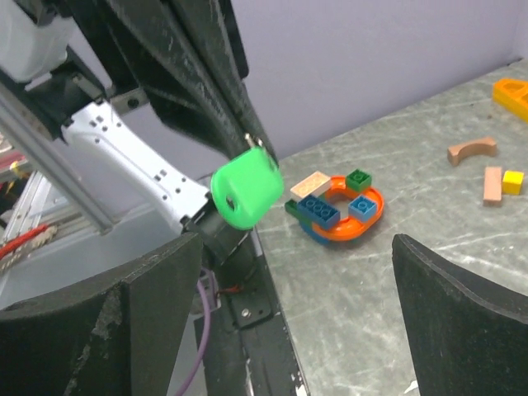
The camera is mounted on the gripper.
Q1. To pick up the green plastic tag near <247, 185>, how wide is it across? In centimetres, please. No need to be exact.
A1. 2 centimetres

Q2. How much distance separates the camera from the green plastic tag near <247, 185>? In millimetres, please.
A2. 131 millimetres

